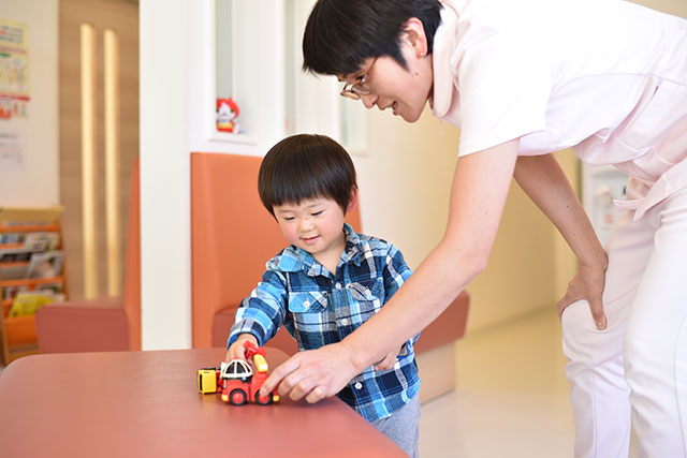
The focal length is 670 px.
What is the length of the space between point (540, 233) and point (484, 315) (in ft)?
4.87

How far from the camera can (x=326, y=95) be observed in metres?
3.34

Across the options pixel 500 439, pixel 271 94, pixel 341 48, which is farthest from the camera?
pixel 271 94

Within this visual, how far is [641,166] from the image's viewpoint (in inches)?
48.8

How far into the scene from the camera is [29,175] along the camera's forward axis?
15.0ft

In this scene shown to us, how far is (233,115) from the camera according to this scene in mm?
2787

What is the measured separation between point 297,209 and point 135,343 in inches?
62.2

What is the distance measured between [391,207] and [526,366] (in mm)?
1121

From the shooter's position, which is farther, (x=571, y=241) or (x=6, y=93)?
(x=6, y=93)

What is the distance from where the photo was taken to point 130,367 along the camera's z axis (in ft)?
3.33

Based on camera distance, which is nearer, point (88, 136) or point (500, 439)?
point (500, 439)

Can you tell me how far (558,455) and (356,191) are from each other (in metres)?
1.34

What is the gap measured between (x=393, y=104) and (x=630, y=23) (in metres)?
0.42

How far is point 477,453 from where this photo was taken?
7.41 feet

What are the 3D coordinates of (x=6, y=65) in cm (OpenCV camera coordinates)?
(-220, -106, 440)

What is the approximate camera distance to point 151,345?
8.43 ft

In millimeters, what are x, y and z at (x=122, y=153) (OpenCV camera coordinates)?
(-1797, -612, 5496)

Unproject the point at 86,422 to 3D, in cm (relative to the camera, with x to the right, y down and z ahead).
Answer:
(-29, 21, 75)

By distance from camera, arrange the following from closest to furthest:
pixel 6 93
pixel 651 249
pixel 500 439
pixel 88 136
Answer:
pixel 651 249 → pixel 500 439 → pixel 6 93 → pixel 88 136

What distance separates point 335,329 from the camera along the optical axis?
1273 millimetres

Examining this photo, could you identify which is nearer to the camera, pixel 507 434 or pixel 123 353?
pixel 123 353

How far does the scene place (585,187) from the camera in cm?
462

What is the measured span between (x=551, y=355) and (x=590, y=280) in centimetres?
267
